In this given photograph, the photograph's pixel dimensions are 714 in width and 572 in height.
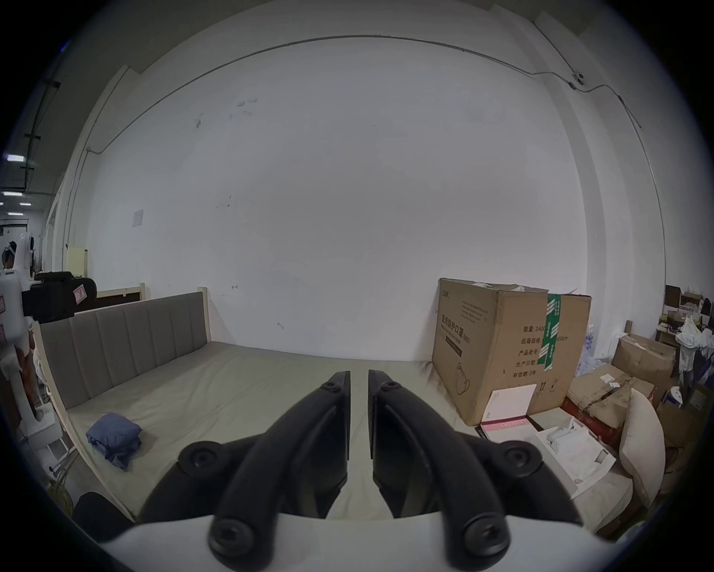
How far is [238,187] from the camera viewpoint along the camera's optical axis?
1.170 metres

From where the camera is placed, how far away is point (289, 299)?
47.41 inches

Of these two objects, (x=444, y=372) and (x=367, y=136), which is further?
(x=367, y=136)

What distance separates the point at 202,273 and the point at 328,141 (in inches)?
48.22

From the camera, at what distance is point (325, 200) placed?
1144 millimetres

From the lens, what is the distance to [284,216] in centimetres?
116.6

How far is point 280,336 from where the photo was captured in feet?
4.023

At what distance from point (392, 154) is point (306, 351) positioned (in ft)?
4.246

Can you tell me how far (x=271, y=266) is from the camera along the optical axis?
1.196 metres

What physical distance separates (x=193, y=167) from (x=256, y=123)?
24.66 inches

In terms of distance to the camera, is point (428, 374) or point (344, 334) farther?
point (344, 334)

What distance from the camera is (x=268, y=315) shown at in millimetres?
1222

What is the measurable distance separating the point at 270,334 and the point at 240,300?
0.302m

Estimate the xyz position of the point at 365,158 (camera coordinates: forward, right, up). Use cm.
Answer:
(110.7, 5.2, 75.4)

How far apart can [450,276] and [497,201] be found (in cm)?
58.8

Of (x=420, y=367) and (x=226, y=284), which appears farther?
(x=226, y=284)

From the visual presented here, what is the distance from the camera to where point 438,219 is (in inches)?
43.81

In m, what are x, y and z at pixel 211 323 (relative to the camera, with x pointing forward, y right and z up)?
(1.260, -1.031, -0.263)

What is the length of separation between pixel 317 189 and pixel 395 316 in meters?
0.867

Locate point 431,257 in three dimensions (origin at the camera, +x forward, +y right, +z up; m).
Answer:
(1.138, 0.423, 0.163)

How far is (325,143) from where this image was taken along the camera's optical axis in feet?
3.649
